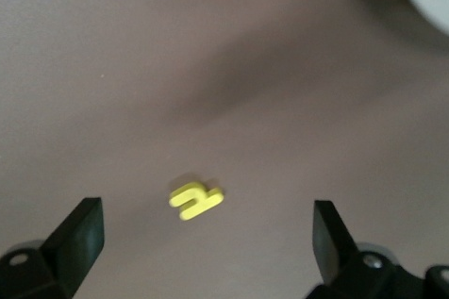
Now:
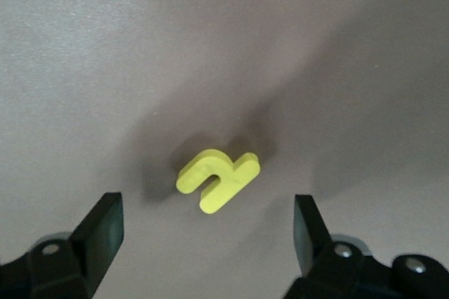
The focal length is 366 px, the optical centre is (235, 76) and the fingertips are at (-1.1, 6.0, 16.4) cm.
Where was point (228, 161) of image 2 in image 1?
[204, 192]
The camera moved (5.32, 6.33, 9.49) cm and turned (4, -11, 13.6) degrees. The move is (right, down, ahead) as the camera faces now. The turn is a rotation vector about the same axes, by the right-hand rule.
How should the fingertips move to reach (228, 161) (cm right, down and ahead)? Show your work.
Match in image 1: (204, 192)
Lens distortion: small
Without the rotation = (204, 192) rotated by (-4, 11, -13.6) degrees = (306, 218)
Disparity in x = 306 - 228 = 78 px
Pixels from centre = 306 - 235 = 71 px
Depth = (focal length · move right - pixels from centre · move ahead) / disparity = (366 · 5.32 - 71 · 9.49) / 78 = (1947.12 - 673.79) / 78 = 1273.33 / 78 = 16.3 cm
Right of the camera = (x - centre x) · depth / focal length = (228 - 235) · 16.3 / 366 = -0.3 cm
Down from the camera = (y - centre y) · depth / focal length = (161 - 76) · 16.3 / 366 = 3.8 cm
Offset = (right, down, depth) - fingertips = (-0.3, 3.8, 16.3) - (-1.1, 6.0, 16.4) = (0.8, -2.2, -0.1) cm
Between the fingers? no
